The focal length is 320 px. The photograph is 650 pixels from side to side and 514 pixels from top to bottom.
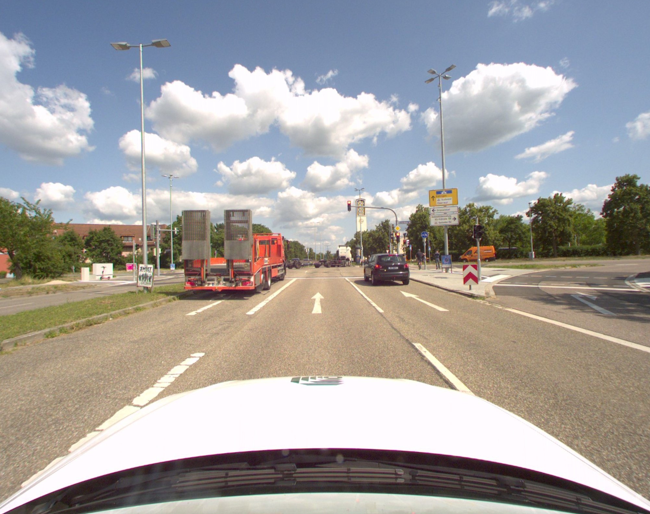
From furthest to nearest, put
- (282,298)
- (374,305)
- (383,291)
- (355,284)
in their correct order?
1. (355,284)
2. (383,291)
3. (282,298)
4. (374,305)

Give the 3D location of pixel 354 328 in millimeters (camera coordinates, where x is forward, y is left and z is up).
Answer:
(6568, -599, -1469)

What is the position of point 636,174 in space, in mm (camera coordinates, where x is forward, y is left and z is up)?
(46984, -44342, 11651)

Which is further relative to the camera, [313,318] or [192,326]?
[313,318]

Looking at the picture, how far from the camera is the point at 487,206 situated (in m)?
53.9

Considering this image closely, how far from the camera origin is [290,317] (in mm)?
7919

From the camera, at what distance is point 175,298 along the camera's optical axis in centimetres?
1121

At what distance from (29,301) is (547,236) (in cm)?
6076

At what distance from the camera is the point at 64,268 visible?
104ft

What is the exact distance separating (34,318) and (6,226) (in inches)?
814

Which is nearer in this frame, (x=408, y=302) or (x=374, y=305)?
(x=374, y=305)

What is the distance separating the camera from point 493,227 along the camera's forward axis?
5381cm

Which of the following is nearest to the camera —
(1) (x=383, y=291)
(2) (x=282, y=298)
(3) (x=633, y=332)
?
(3) (x=633, y=332)

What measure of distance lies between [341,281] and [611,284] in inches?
481

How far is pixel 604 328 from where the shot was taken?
650 centimetres

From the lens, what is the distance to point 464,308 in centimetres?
893

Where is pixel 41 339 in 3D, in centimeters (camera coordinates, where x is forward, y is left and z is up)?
(583, 546, -156)

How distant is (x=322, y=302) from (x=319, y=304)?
0.50 metres

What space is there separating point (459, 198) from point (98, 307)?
21547 mm

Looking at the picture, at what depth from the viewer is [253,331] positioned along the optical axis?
640 cm

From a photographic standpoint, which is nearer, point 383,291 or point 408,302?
point 408,302

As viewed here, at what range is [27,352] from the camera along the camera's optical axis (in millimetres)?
5071

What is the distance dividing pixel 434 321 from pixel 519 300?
181 inches
